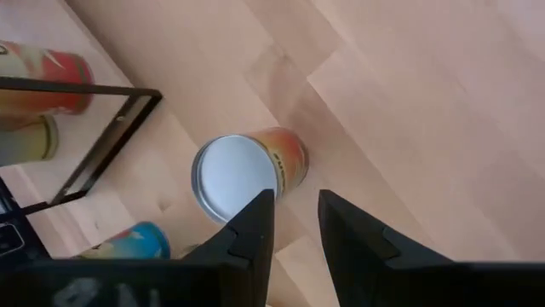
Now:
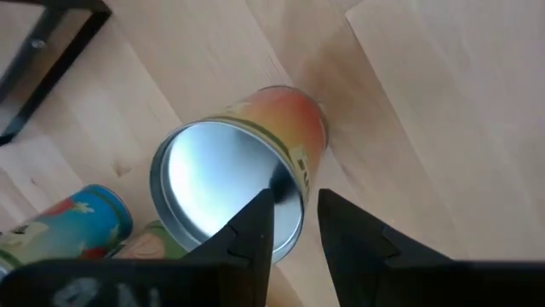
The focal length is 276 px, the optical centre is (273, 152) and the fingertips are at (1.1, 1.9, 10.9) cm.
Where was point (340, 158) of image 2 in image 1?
[322, 175]
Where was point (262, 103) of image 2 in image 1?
[261, 133]
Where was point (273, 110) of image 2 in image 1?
[269, 136]
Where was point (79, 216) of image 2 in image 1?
[134, 241]
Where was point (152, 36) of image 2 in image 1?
[189, 108]
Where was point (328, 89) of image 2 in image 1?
[304, 128]
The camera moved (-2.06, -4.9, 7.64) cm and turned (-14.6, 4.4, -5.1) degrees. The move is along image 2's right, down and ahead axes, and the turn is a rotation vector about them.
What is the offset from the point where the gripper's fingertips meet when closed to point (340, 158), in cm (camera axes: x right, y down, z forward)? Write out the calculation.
In image 1: (322, 175)
Lens distortion: small
Without the rotation = (322, 175) rotated by (14.6, -4.4, 5.1) degrees = (302, 108)
Shift in y = 108 − 158 = -50 px
Pixels from centre = 108 − 152 = -44 px
Depth = (focal length × move down − pixels from centre × move ahead) ÷ shift = (276 × (-4.9) − (-44) × 7.64) ÷ (-50) = (-1352.4 − (-336.16)) ÷ (-50) = -1016.24 ÷ (-50) = 20.3 cm
Right of the camera = (x − centre x) × depth ÷ focal length = (340 − 273) × 20.3 ÷ 276 = 4.9 cm
Down from the camera = (y − centre y) × depth ÷ focal length = (158 − 152) × 20.3 ÷ 276 = 0.4 cm
From the fingertips = (right, down, depth) − fingertips = (4.9, 0.4, 20.3) − (1.1, 1.9, 10.9) = (3.8, -1.5, 9.4) cm
Is that point where the fingertips would close? no
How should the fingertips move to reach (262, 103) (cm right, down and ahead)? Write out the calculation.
In image 1: (261, 133)
Lens distortion: small
Without the rotation = (261, 133) rotated by (14.6, -4.4, 5.1) degrees = (243, 57)
Shift in y = 57 − 103 = -46 px
Pixels from centre = 57 − 152 = -95 px
Depth = (focal length × move down − pixels from centre × move ahead) ÷ shift = (276 × (-4.9) − (-95) × 7.64) ÷ (-46) = (-1352.4 − (-725.8)) ÷ (-46) = -626.6 ÷ (-46) = 13.6 cm
Right of the camera = (x − centre x) × depth ÷ focal length = (262 − 273) × 13.6 ÷ 276 = -0.5 cm
Down from the camera = (y − centre y) × depth ÷ focal length = (103 − 152) × 13.6 ÷ 276 = -2.4 cm
From the fingertips = (right, down, depth) − fingertips = (-0.5, -2.4, 13.6) − (1.1, 1.9, 10.9) = (-1.6, -4.3, 2.7) cm
Is that point where the fingertips would close? no
